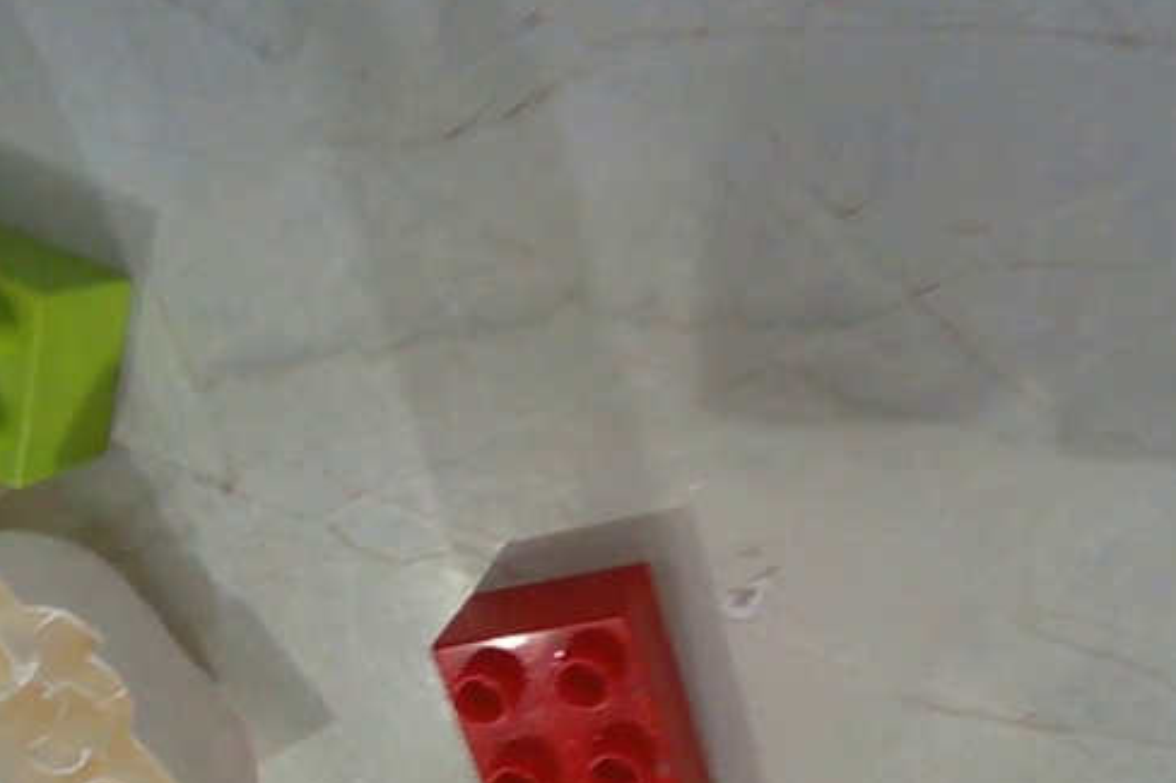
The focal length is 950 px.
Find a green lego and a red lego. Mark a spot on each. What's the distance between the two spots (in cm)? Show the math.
Green lego: pixel (1, 348), depth ≈ 13.0 cm
Red lego: pixel (586, 757), depth ≈ 14.2 cm
Offset across the image ≈ 10.0 cm
Depth offset = 14.2 − 13.0 = 1.2 cm
Total distance = √(offset across the image² + depth offset²) = √(10.0² + 1.2²) = 10.1 cm
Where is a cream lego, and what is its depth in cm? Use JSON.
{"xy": [75, 721], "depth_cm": 15.6}
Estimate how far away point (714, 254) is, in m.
0.134
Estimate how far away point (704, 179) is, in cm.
13.0
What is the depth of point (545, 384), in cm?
14.4
